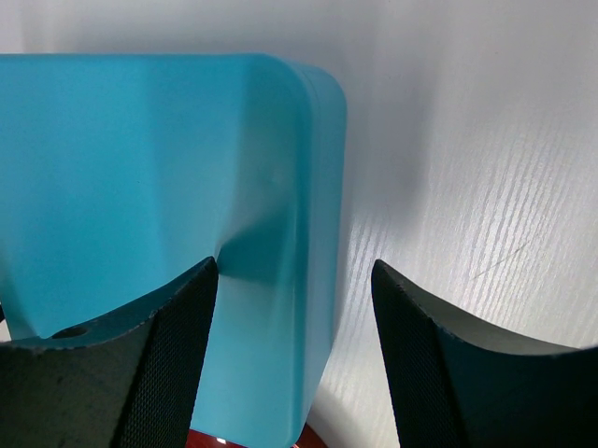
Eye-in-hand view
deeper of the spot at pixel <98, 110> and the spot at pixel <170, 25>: spot at pixel <170, 25>
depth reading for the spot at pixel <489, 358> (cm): 5.7
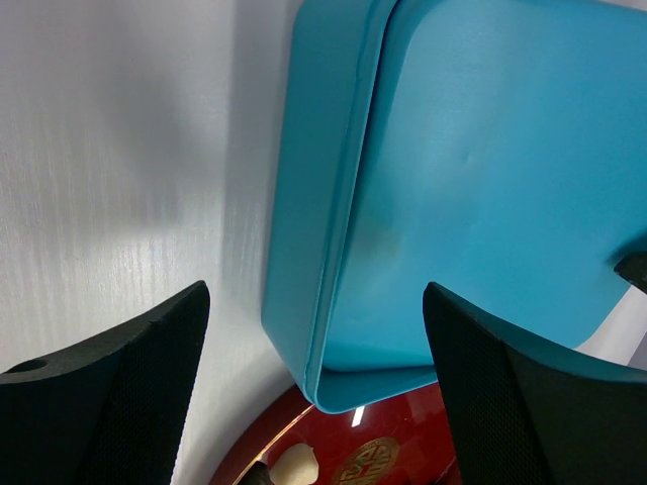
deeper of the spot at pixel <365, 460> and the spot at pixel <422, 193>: spot at pixel <365, 460>
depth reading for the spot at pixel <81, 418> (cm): 6.9
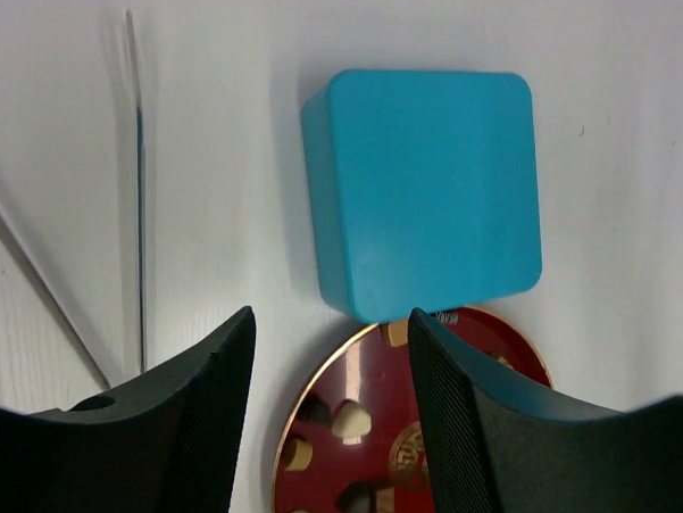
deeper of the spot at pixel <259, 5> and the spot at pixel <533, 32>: spot at pixel <533, 32>
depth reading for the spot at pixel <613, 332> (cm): 51.4
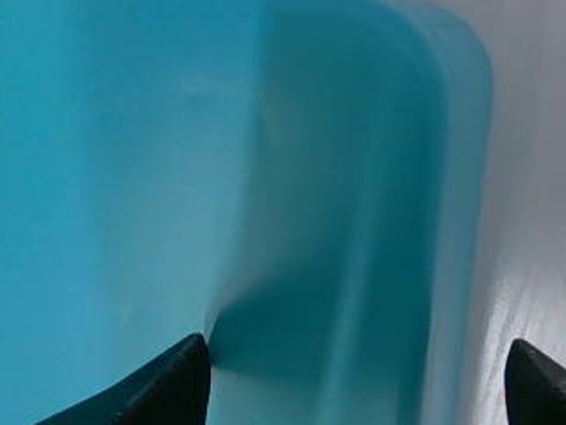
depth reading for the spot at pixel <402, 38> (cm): 12.2
